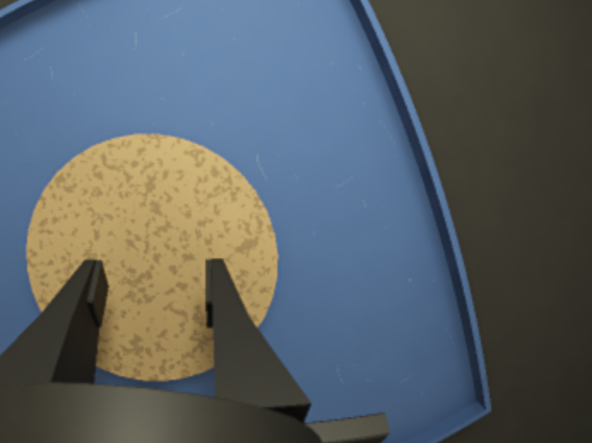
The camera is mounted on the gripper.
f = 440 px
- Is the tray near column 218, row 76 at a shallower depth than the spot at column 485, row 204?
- Yes.
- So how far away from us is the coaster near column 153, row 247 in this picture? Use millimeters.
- I'd say 139 millimeters.
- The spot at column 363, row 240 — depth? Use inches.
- Its depth is about 6.2 inches.
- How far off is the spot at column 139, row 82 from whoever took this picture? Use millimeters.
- It's about 134 millimeters away.
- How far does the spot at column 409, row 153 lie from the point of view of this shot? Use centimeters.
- Looks like 15.6 centimeters.
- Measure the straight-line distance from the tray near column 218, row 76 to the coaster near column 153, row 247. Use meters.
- Estimated: 0.062 meters.
